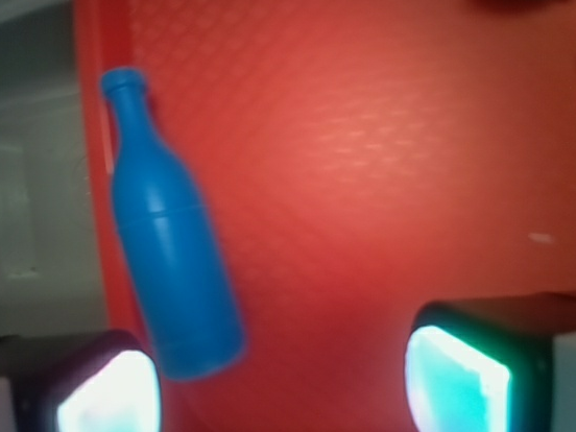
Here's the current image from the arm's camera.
Q: Where in the image do you see the bottle, and how far from the camera (in m)? Return JSON.
A: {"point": [167, 252], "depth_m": 0.11}
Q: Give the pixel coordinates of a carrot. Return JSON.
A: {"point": null}
